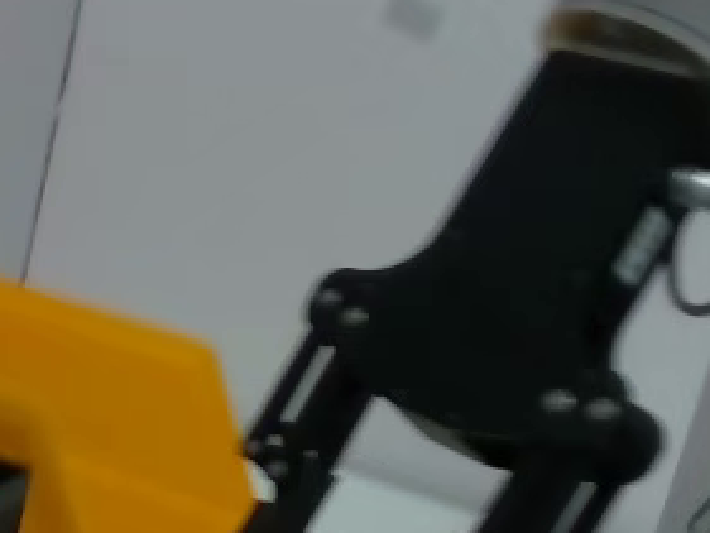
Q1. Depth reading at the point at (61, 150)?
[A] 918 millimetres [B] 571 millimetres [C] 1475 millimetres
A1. [A] 918 millimetres

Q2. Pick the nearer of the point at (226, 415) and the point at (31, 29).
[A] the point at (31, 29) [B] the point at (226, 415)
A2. [B] the point at (226, 415)

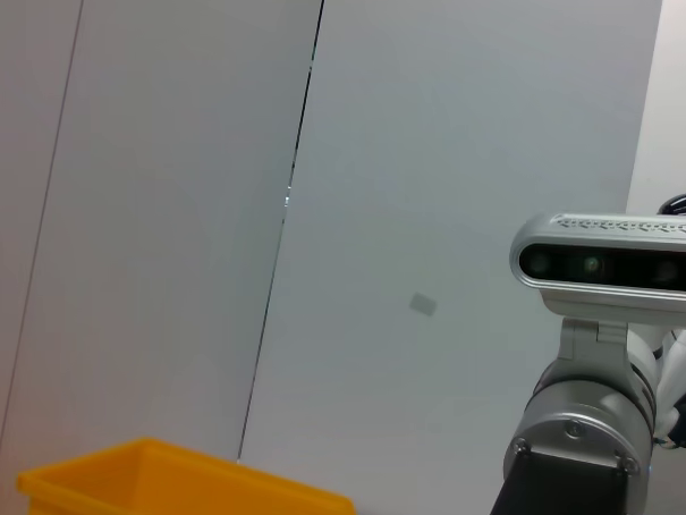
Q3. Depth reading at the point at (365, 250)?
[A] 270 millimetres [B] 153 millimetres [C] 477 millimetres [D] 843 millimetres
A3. [D] 843 millimetres

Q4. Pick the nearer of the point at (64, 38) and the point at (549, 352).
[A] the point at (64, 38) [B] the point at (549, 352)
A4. [A] the point at (64, 38)

